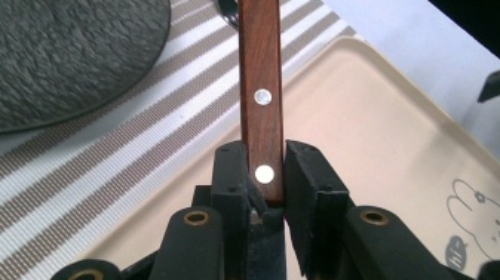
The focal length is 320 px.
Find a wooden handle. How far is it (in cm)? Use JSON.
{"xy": [255, 33], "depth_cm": 10.5}
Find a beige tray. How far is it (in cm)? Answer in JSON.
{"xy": [416, 169], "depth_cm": 26.4}
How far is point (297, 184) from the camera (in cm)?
8.6
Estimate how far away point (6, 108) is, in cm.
15.7
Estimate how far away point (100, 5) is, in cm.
21.3
